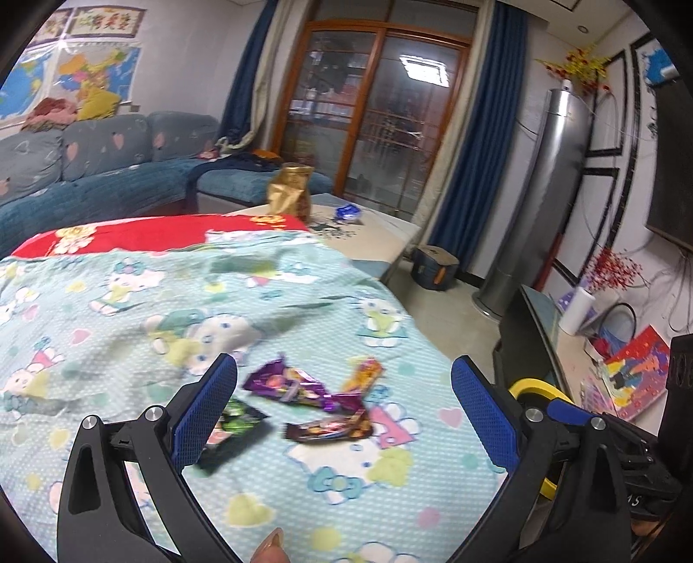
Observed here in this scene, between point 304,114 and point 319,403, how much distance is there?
2.88m

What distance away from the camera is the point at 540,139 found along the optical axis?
4.114 feet

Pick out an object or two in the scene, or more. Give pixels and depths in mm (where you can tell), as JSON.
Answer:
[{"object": "blue sofa", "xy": [87, 173]}, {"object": "purple wrapper", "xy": [290, 383], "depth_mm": 221}, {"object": "light-blue cartoon blanket", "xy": [108, 303]}, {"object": "TV stand", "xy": [546, 321], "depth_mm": 877}]

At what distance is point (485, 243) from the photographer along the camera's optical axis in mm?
1985

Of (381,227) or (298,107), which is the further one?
(298,107)

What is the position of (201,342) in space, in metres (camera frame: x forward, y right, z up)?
(0.242, -0.148, -0.060)

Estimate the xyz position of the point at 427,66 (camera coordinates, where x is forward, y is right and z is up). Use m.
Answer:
(1.745, 0.761, 2.015)

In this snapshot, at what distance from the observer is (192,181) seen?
5.626ft

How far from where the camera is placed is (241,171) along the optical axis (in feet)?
5.73

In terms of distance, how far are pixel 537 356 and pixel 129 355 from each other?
3.717ft

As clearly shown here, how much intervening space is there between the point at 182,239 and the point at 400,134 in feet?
7.57

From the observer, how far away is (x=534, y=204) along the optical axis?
54.86 inches

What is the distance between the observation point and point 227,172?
5.656 feet

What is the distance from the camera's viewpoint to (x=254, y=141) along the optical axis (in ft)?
7.76

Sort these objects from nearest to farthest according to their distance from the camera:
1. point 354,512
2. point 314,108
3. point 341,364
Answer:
point 354,512, point 341,364, point 314,108

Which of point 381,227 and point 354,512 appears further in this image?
point 381,227

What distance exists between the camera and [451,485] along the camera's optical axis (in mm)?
171

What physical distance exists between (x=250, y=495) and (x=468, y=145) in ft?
7.20
